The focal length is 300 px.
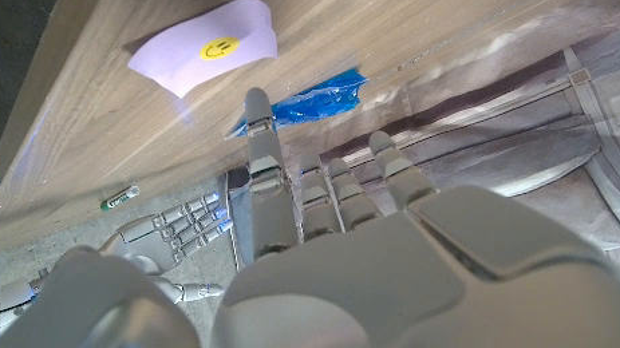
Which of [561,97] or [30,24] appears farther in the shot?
[30,24]

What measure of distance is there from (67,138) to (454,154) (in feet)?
2.330

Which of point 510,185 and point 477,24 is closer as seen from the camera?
point 477,24

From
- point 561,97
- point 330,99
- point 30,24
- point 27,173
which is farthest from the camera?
point 30,24

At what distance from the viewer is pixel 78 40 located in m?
0.122

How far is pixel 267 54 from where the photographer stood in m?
0.211

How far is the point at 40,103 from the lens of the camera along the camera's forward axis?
0.162 metres

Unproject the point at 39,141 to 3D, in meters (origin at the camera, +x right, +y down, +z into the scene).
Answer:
(-0.190, -0.021, 0.201)

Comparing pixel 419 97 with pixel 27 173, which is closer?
pixel 27 173

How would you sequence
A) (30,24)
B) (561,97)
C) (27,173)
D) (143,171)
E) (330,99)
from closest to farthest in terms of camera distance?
(27,173), (330,99), (143,171), (561,97), (30,24)

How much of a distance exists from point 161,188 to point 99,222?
31.7 centimetres

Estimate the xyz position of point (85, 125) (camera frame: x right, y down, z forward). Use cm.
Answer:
(-16.1, -3.2, 20.5)

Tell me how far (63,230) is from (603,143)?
4.292 ft

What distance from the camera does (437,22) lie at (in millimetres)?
330

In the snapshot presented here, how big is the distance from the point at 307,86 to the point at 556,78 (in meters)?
0.571

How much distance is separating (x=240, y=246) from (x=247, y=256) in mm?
45

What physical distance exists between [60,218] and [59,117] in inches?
23.22

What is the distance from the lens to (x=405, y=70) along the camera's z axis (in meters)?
0.552

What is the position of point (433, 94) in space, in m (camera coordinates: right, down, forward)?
(0.291, -0.175, 0.726)

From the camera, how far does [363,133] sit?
0.821 metres

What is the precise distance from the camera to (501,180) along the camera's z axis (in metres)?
0.659

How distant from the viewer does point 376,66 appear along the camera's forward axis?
42.5 centimetres

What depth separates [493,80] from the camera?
672mm
